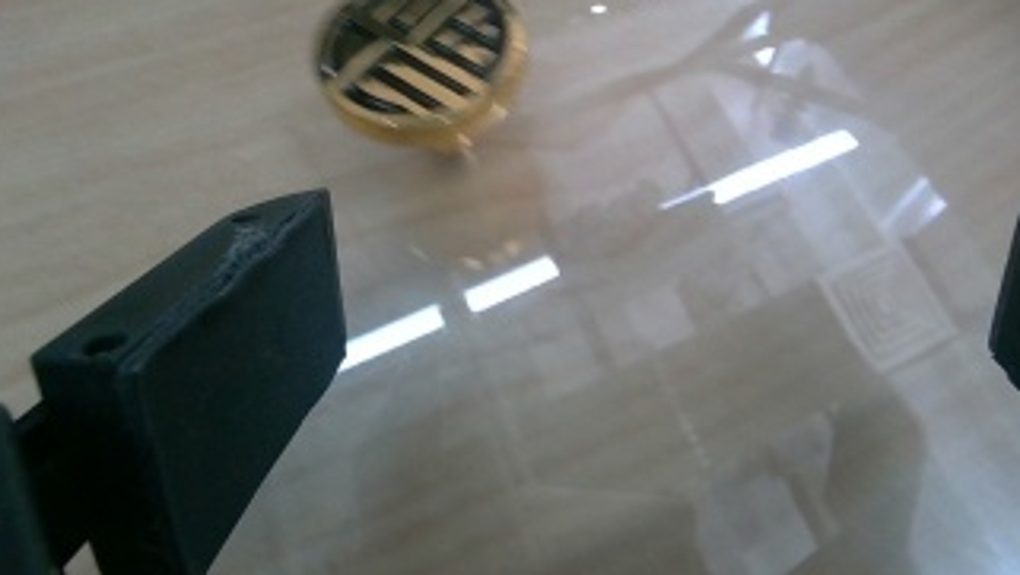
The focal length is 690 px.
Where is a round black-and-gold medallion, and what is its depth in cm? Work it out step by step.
Location: (424, 33)
Edges: (323, 39), (523, 74)
Span in the image = √((523 - 323)² + (74 - 39)²) = 203 px
True span ≈ 3.2 cm
Distance = focal length · true span / span in the image = 690 · 3.2 / 203 = 10.9 cm
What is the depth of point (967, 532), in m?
0.105
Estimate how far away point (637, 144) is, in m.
0.139
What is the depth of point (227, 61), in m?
0.150
